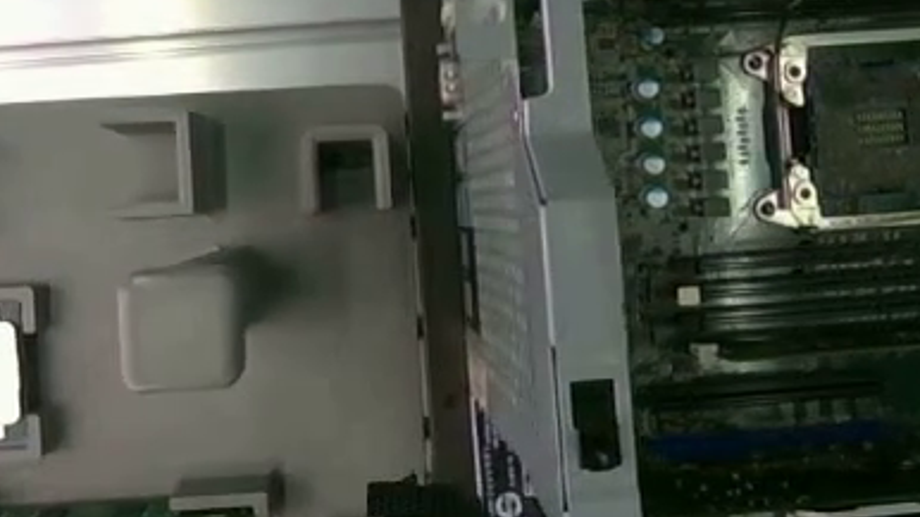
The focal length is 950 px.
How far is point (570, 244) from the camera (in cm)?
20.6
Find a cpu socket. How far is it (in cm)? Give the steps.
Pixel: (887, 127)
Endpoints: (879, 32), (893, 224)
Size in the image = √((893 - 879)² + (224 - 32)²) = 193 px
Real size ≈ 7.4 cm
Depth = focal length · real size / size in the image = 950 · 7.4 / 193 = 36.4 cm
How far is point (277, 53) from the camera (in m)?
0.376
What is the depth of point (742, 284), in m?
0.356
